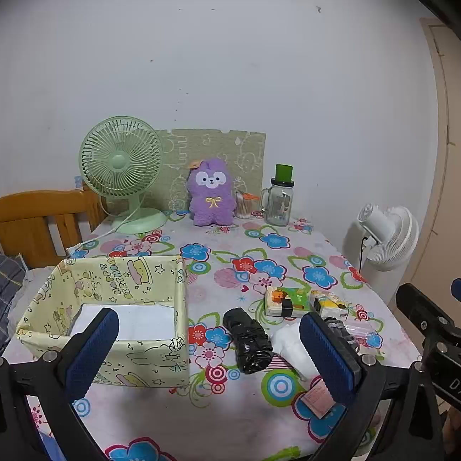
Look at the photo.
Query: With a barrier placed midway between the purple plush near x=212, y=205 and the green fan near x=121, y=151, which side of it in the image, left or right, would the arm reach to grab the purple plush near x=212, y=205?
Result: right
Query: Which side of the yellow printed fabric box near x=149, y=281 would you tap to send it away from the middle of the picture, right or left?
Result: right
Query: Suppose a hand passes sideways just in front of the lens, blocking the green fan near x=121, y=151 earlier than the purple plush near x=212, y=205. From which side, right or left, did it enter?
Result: left
